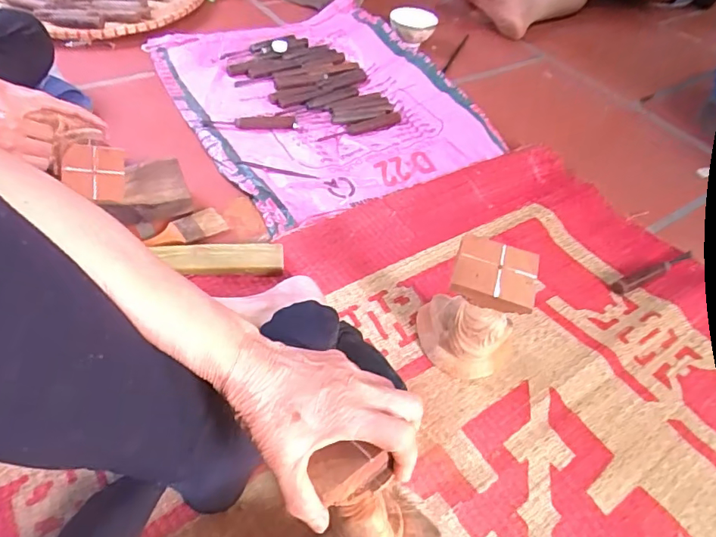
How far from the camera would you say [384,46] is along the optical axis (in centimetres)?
103.0

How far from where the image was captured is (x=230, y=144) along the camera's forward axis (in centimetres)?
83.2

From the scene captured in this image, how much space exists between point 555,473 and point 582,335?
0.643 ft

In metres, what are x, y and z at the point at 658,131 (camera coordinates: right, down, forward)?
(0.592, -0.270, 0.996)

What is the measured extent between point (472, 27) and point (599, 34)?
1.127 feet

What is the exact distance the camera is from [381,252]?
0.703m

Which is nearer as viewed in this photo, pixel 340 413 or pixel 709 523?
pixel 340 413

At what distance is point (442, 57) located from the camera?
1.142 metres

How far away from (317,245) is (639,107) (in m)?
0.793

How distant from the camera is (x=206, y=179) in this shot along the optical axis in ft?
2.556

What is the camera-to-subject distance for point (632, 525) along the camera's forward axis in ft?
1.639

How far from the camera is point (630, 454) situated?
548 mm

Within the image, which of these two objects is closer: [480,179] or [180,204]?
[180,204]

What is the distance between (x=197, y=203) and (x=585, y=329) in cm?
56.2

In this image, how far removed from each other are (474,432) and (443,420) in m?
0.034

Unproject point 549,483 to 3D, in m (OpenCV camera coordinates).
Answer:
(0.196, 0.221, 0.520)

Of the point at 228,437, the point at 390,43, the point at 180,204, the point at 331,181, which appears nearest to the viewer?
the point at 228,437

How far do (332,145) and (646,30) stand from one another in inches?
38.00

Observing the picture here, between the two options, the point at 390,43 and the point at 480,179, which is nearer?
the point at 480,179

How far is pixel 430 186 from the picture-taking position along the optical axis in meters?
0.798

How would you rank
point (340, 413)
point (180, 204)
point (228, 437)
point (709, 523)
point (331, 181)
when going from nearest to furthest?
1. point (340, 413)
2. point (228, 437)
3. point (709, 523)
4. point (180, 204)
5. point (331, 181)

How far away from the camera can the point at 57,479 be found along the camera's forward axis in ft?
1.550

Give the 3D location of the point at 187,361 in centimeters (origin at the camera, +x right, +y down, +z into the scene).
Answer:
(-10.8, 5.9, 32.0)
